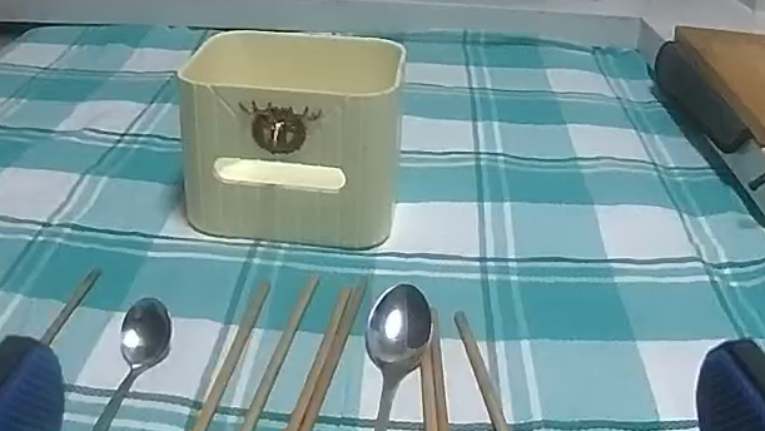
Question: Wider than 370 millimeters? I mean the cream utensil holder located at [288, 119]. Answer yes or no.
Answer: No

Question: How far is the spoon located at [149, 328] from where the picture was taken? In millimeters, please. Just the number.
Answer: 442

